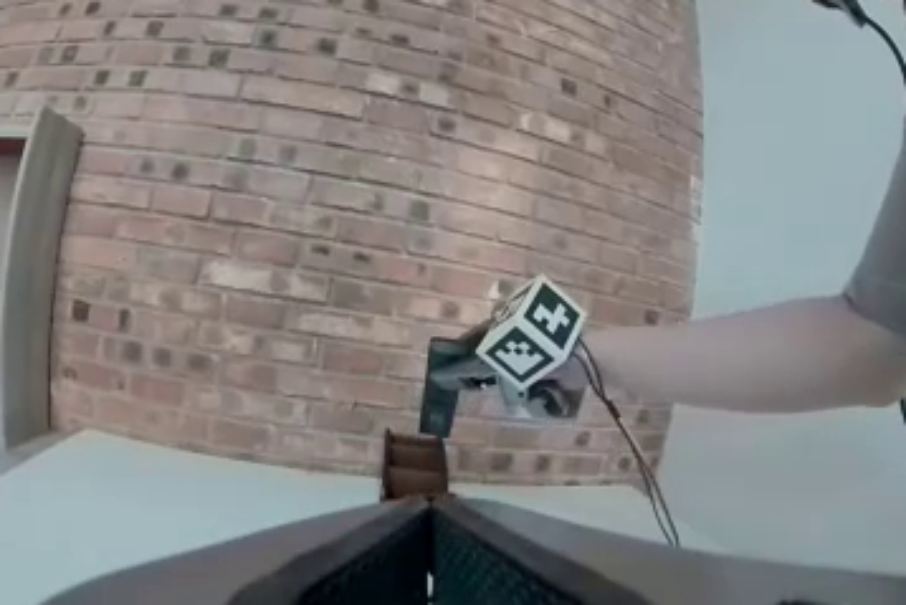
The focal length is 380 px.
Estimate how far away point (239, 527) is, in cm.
47.4
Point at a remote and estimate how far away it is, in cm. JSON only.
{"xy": [439, 388], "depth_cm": 48.1}
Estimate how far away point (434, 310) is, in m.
0.720
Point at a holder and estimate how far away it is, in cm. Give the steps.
Location: (418, 464)
Opposite edges: (383, 465), (446, 465)
Size in the image = 446 - 383 = 63 px
True size: about 10.4 cm
Distance = focal length * true size / size in the image = 380 * 10.4 / 63 = 62.7 cm
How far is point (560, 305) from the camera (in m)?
0.361
